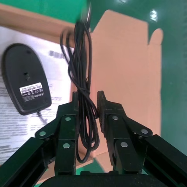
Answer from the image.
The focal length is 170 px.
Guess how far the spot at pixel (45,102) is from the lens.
0.27 meters.

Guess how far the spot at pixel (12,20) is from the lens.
0.25 meters.

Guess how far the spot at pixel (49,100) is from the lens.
0.28 meters.

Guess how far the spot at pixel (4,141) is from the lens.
0.25 meters.

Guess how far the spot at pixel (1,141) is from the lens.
0.25 meters.

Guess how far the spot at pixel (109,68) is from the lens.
0.35 meters.

